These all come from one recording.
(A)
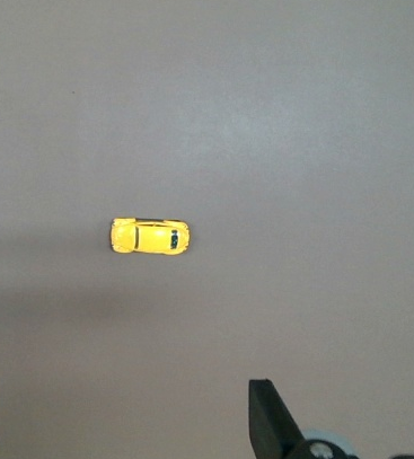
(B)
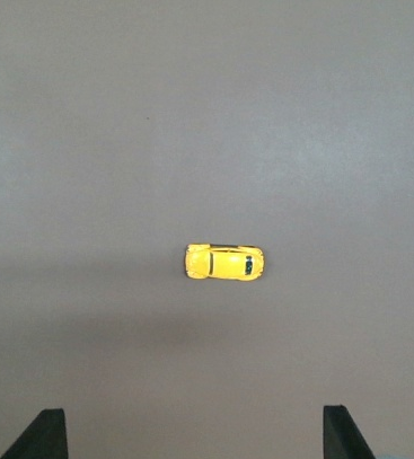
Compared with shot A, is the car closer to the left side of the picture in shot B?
no
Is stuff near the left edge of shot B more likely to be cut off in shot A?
yes
